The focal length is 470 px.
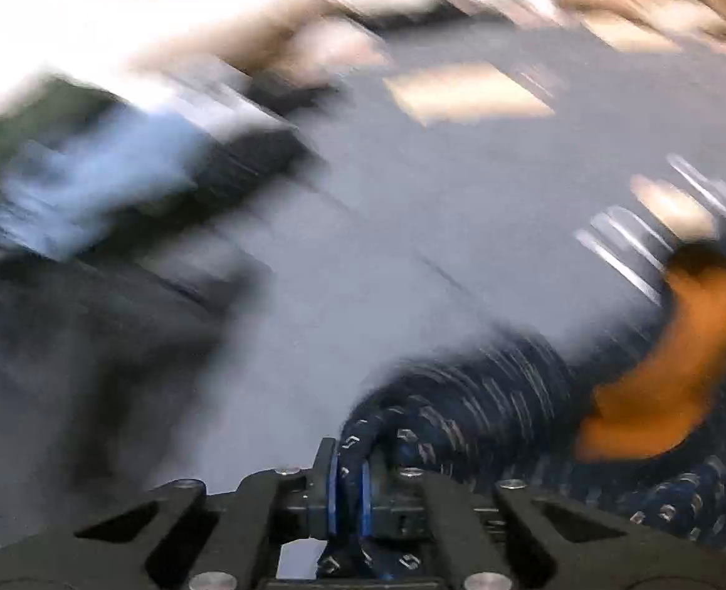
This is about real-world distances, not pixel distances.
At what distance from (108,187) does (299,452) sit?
0.334 meters

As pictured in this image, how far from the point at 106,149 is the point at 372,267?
32.7cm

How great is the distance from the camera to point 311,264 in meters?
0.382

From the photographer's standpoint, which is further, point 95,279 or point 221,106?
point 221,106

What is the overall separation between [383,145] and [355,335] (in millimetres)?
339

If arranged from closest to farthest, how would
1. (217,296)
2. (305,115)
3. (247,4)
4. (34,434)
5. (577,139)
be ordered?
(34,434)
(217,296)
(577,139)
(305,115)
(247,4)

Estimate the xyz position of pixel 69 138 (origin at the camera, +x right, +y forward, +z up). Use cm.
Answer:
(-36.4, 48.5, 20.6)

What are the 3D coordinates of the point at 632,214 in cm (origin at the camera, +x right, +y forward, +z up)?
(21.8, 33.4, 6.9)

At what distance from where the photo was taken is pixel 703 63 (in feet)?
2.025

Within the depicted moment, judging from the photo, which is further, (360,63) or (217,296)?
(360,63)

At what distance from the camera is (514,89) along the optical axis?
2.111ft

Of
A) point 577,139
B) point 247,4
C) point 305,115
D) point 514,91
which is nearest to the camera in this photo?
point 577,139

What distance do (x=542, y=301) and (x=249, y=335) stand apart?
0.658ft

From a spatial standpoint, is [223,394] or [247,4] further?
[247,4]

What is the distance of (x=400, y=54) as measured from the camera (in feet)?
3.245

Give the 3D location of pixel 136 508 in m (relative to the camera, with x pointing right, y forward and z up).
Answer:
(-0.047, 0.081, -0.043)

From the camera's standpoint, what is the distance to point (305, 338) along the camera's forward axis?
31.0cm

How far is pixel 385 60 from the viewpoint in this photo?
971 mm

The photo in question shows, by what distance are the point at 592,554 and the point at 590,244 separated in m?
0.297

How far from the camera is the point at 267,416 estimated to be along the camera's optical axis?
265 mm

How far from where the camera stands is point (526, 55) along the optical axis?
0.773 meters

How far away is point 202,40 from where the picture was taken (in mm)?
1001

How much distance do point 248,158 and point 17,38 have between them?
1.185 meters
